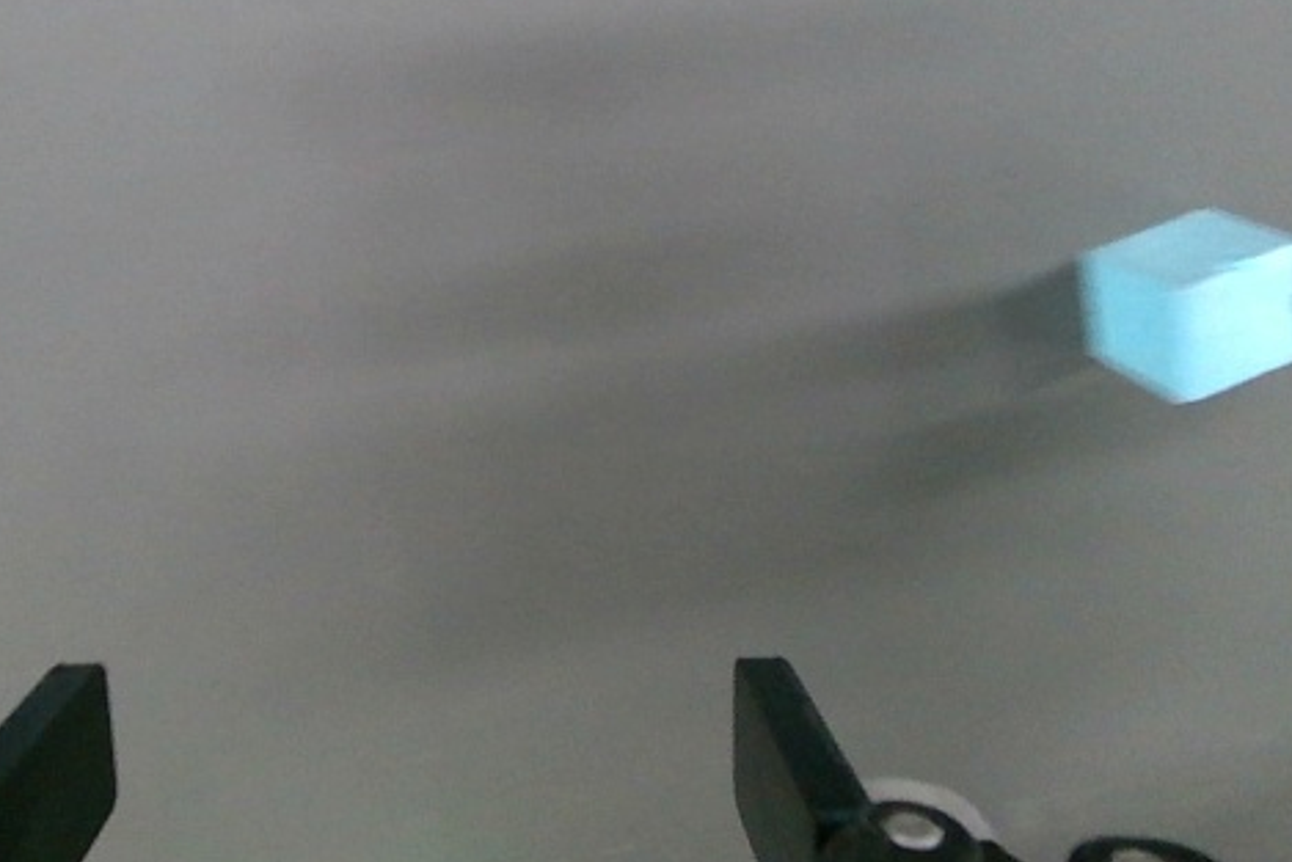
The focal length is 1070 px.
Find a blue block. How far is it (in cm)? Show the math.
Position in the image: (1194, 304)
Edge pixels: (1171, 222), (1233, 387)
Size in the image = sqrt((1233 - 1171)^2 + (387 - 222)^2) = 176 px
True size ≈ 8.0 cm
Depth = focal length * true size / size in the image = 1070 * 8.0 / 176 = 48.6 cm
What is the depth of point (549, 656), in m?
0.54
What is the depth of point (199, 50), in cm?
40.6
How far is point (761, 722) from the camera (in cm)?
13.3
